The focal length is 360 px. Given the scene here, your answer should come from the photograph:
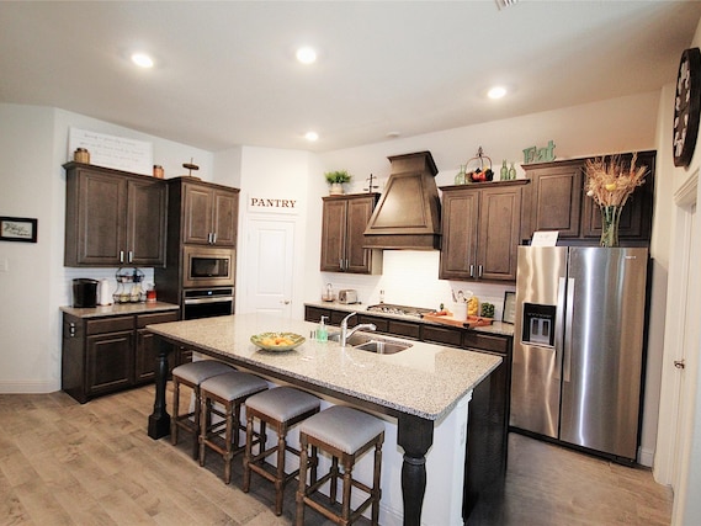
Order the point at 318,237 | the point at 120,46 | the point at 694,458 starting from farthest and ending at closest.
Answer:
the point at 318,237 → the point at 120,46 → the point at 694,458

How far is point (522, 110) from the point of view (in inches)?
141

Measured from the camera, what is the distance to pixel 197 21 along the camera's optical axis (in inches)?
88.4

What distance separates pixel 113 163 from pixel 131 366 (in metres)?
2.30

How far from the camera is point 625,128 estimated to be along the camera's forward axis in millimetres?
3323

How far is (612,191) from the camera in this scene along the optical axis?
291cm

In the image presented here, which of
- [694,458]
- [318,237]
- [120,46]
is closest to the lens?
[694,458]

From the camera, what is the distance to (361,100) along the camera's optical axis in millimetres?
3362

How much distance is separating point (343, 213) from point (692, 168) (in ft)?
11.0

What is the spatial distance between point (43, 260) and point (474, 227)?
4546 mm

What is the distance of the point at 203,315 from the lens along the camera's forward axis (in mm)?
4498

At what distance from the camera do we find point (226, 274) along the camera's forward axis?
185 inches

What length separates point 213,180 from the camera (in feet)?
17.2

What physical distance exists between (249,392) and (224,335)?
1.53 ft

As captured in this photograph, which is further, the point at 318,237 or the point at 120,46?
the point at 318,237

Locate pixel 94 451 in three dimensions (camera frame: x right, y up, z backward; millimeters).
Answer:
(-1932, -1420, -2609)

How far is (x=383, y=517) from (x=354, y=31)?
2.98 metres

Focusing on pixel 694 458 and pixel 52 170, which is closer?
pixel 694 458

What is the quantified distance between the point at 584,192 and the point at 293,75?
8.76 feet

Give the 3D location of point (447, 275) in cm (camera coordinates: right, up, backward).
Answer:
(105, -14, -395)

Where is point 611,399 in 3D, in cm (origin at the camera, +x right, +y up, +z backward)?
(204, -108, -290)

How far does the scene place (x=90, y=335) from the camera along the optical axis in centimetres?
344
